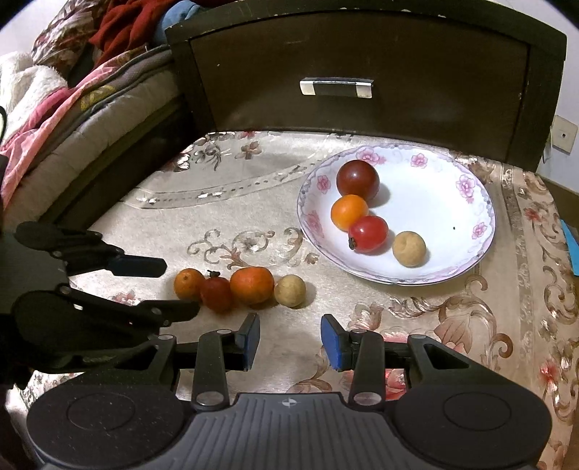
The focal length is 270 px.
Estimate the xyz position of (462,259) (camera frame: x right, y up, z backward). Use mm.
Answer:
(127, -4, -170)

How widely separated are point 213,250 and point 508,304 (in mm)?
273

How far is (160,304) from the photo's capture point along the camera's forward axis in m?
0.164

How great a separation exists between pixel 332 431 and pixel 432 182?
0.855 feet

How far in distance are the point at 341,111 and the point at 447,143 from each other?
13.9cm

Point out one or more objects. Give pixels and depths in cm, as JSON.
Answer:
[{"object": "bright red tomato", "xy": [368, 234], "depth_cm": 19.7}, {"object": "flowered plate", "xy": [481, 203], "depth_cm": 18.9}, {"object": "tan longan-like fruit", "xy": [409, 248], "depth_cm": 18.5}, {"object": "patterned tablecloth", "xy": [470, 325], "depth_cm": 16.0}, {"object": "dark red tomato", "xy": [357, 180], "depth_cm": 22.5}]

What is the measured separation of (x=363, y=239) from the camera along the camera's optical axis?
0.198 metres

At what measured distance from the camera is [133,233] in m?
0.296

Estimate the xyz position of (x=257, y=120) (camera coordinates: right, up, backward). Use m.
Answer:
(-0.050, 0.201, -0.364)

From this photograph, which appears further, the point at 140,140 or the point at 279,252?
the point at 140,140

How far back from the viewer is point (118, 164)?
32.8 cm

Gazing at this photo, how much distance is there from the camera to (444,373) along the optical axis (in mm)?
61

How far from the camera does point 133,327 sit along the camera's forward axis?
0.135m

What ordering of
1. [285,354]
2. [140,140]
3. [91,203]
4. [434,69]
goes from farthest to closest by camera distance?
[140,140], [91,203], [434,69], [285,354]

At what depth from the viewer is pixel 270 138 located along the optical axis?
35.6 cm

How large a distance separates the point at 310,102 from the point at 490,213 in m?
0.252

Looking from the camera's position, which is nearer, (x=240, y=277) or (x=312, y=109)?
(x=240, y=277)

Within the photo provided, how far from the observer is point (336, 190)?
260mm
